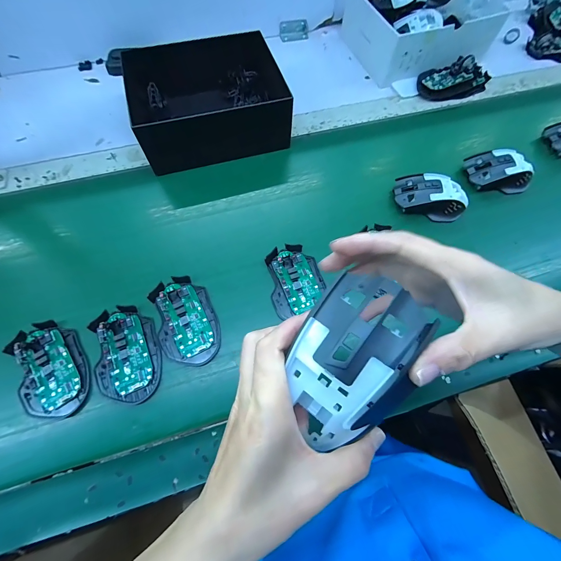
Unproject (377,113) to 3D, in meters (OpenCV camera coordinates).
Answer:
(0.182, -0.314, 0.528)

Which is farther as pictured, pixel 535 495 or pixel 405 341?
pixel 535 495

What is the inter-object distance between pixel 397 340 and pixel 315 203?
0.327 meters

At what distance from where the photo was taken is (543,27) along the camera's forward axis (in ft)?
2.086

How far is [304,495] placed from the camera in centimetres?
14.9

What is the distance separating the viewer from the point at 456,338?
15.2 cm

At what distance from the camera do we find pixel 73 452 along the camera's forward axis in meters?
0.316

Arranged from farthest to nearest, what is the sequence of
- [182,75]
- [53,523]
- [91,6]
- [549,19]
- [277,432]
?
[549,19] → [91,6] → [182,75] → [53,523] → [277,432]

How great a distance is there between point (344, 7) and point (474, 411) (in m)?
0.761

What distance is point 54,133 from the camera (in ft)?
1.586

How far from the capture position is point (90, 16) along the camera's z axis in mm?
560

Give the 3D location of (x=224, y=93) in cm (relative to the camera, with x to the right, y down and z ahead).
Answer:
(-10.3, -34.7, 52.2)

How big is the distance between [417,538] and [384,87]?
670 millimetres

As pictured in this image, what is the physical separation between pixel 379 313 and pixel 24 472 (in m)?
0.424

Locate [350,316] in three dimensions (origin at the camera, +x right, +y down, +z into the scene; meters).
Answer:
(0.040, 0.021, 0.160)

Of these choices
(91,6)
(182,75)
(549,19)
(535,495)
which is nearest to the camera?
(535,495)

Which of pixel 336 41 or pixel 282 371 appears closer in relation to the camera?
pixel 282 371

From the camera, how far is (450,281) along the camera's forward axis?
168 millimetres

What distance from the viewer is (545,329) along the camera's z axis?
158 mm

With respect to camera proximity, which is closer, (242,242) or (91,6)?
(242,242)

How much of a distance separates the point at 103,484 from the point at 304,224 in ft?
1.309

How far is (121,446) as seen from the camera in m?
0.319

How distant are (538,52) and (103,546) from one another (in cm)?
123.1
